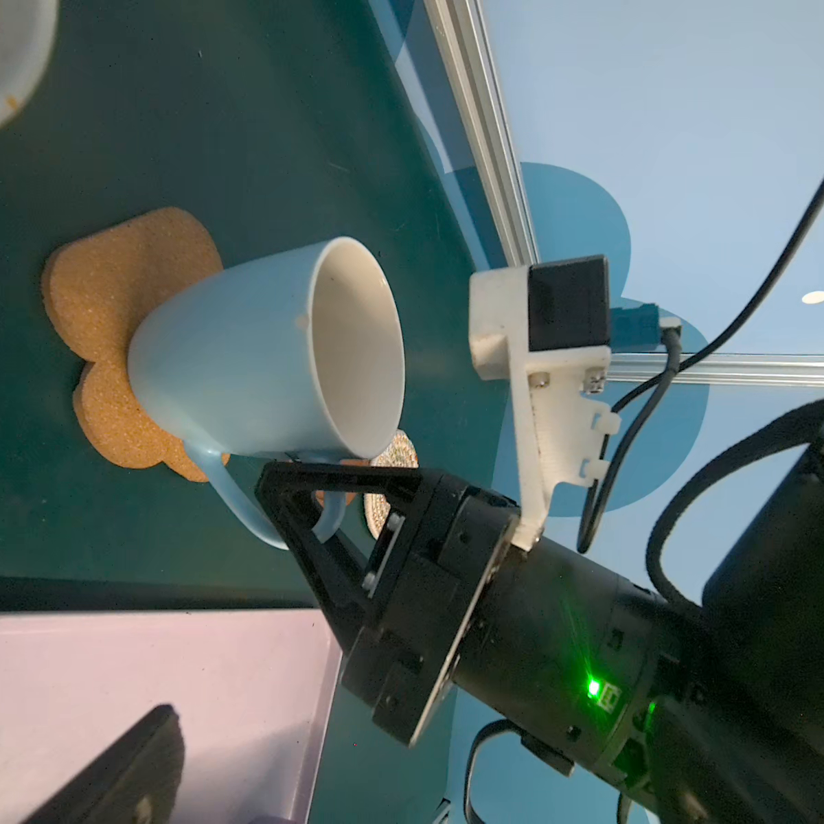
Query: Give me the fingertip distance to the flower-shaped cork coaster located at (122, 286). (Unit: inches) Roughly is fine. Digits only.
Result: 8
Query: fingertips—the light blue mug located at (235, 358) distance, in inches? Roughly is fine. Digits only.
Result: 5
